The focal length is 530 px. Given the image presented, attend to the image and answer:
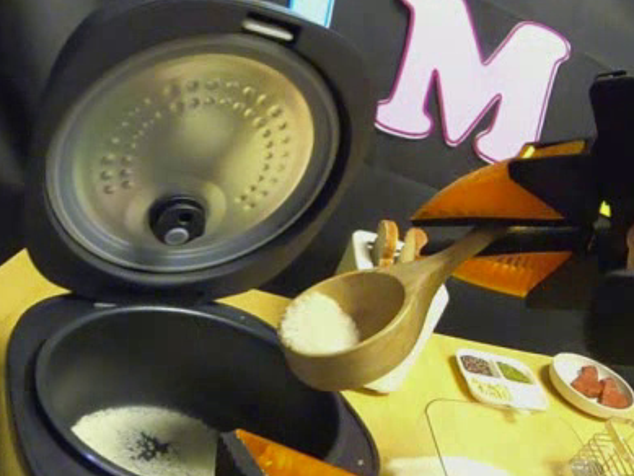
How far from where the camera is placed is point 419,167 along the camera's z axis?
91.0 cm

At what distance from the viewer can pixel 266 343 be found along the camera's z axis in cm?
40.4

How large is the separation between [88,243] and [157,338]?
0.106m

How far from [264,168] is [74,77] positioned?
0.543 feet

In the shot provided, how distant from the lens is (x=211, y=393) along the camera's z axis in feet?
1.366

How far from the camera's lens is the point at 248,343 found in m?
0.407

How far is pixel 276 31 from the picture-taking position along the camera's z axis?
28.4cm

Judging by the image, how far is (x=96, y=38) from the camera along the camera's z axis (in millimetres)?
235

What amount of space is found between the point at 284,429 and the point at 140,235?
204 mm

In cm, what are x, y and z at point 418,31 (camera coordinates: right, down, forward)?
(20.3, -38.3, 83.4)

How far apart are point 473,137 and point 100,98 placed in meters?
0.769

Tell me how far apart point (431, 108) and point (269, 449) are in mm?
835

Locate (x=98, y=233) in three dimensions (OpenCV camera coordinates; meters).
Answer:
(-0.155, -0.003, 0.348)

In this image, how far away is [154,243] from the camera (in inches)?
14.85

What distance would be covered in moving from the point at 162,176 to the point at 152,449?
24.0cm

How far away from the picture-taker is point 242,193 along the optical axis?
0.387 m

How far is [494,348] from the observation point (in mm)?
930

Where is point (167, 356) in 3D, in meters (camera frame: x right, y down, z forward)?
(-0.116, 0.110, 0.401)

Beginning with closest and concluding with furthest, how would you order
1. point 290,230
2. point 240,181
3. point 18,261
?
point 240,181 < point 290,230 < point 18,261

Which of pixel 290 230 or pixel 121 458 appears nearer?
pixel 121 458

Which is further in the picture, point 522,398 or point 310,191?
point 522,398

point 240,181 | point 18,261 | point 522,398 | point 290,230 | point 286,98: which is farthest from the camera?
point 522,398
